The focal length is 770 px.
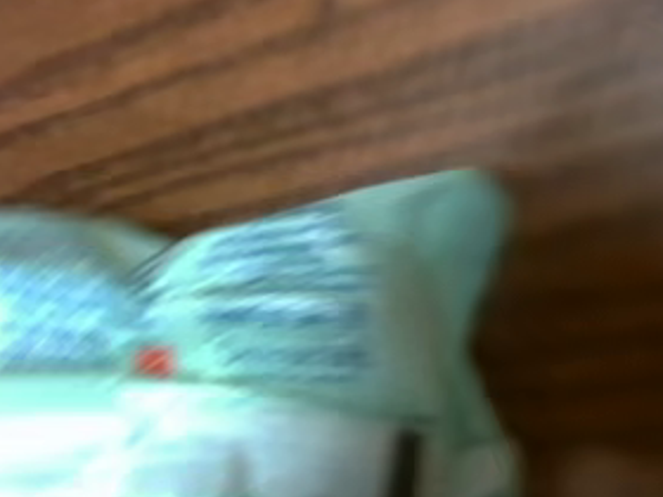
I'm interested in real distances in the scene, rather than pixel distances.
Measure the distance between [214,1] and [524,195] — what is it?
64mm

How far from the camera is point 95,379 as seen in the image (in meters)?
0.103

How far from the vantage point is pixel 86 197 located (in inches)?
5.82

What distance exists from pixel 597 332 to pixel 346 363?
1.64 inches

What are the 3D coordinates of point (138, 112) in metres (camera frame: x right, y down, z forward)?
(-0.034, -0.024, 0.143)

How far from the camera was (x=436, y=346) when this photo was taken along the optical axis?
0.351 ft

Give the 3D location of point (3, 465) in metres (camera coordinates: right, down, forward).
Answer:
(-0.043, 0.029, 0.105)

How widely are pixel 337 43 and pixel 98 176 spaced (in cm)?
5.2

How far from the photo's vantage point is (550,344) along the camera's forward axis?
4.57 inches

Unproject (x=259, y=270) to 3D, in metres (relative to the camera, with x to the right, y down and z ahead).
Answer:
(-0.009, 0.003, 0.102)

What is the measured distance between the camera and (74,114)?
0.487ft

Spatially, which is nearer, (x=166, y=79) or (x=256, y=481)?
(x=256, y=481)

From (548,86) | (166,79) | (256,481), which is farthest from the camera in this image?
(166,79)

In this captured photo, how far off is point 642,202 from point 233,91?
7.1cm

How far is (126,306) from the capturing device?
10.6cm

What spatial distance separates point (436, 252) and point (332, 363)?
0.087ft

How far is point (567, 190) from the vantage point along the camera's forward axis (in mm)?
115

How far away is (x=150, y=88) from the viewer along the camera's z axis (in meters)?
0.142

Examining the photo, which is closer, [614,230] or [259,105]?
[614,230]

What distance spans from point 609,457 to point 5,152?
4.86 inches

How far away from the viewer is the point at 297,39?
13.1 cm

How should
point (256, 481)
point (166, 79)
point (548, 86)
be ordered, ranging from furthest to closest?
1. point (166, 79)
2. point (548, 86)
3. point (256, 481)
